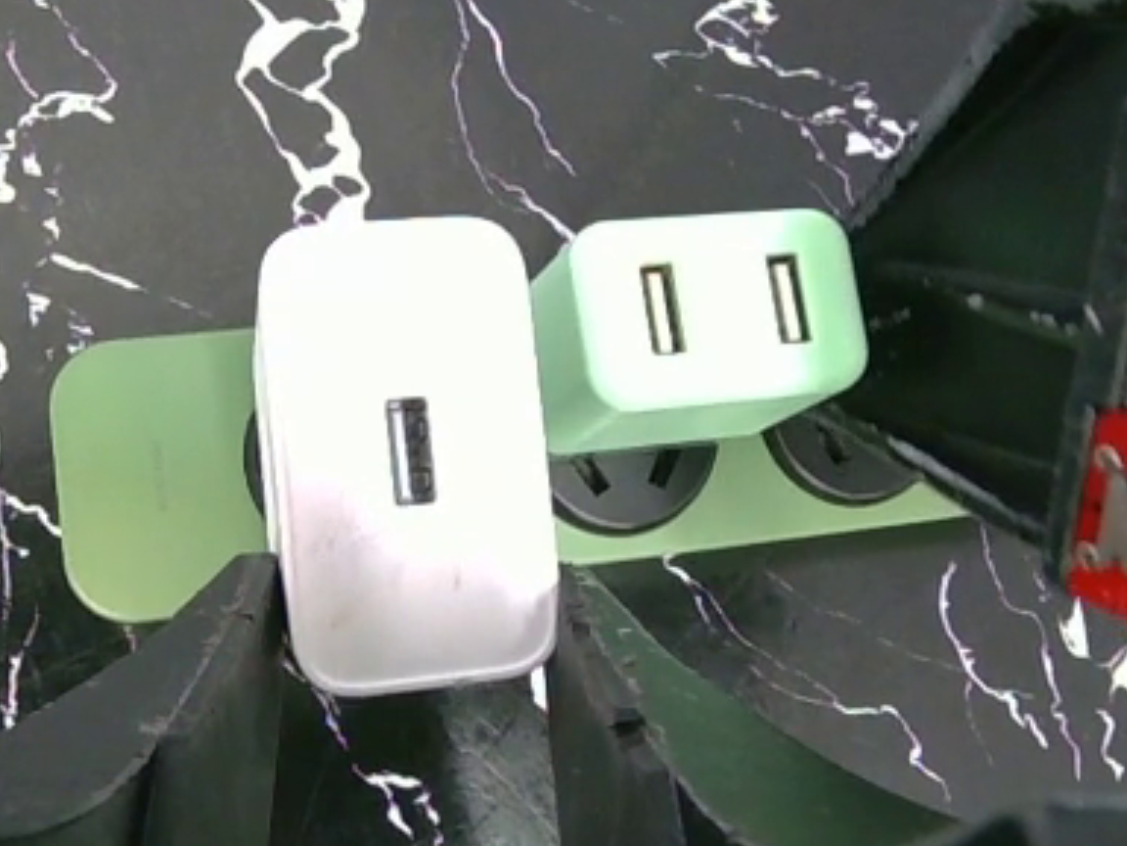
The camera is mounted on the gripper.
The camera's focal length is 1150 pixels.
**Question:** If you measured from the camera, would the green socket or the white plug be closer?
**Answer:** white plug

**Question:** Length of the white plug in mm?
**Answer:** 53

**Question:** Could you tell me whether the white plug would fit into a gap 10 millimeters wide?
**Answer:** no

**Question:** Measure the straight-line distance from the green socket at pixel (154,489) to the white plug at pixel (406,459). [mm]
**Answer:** 68

